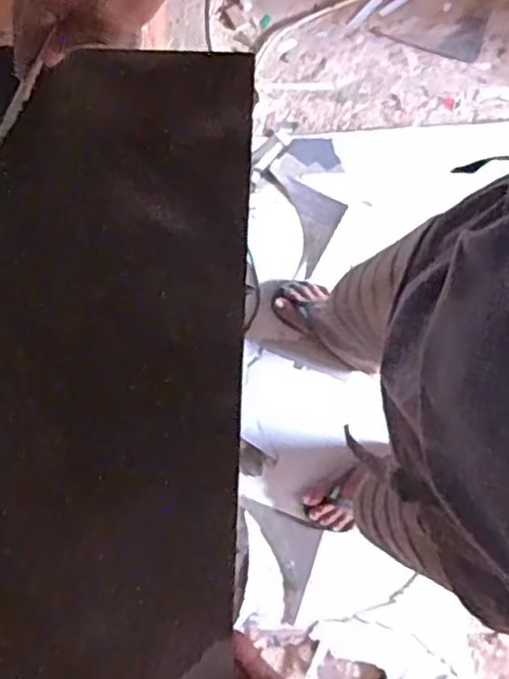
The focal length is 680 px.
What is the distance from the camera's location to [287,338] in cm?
136.6

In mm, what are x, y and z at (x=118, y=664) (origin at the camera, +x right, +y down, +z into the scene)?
(-102, 236, 529)

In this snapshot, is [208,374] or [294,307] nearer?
[208,374]

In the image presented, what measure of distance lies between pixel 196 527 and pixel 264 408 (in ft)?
2.65

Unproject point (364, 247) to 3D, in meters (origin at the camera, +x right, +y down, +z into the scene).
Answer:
(0.217, -0.190, 1.367)

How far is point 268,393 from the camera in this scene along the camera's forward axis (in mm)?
1361

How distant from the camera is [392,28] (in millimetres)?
1451

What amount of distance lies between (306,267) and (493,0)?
71.8 cm

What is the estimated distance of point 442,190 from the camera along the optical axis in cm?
137.0

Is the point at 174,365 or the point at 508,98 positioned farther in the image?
the point at 508,98

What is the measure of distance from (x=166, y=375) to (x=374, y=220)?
0.90m

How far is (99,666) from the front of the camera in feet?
1.73

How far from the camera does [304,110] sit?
141.7 centimetres

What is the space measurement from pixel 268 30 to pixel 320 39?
116mm

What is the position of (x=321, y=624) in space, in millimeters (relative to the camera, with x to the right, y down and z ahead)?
(117, 508, 1322)

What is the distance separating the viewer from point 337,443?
136.4 centimetres

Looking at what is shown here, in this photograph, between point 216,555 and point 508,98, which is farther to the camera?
point 508,98

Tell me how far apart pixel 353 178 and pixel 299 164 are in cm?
11.3

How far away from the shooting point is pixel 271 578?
1324 millimetres

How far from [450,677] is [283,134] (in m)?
1.06

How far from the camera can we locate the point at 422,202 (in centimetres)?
136.9
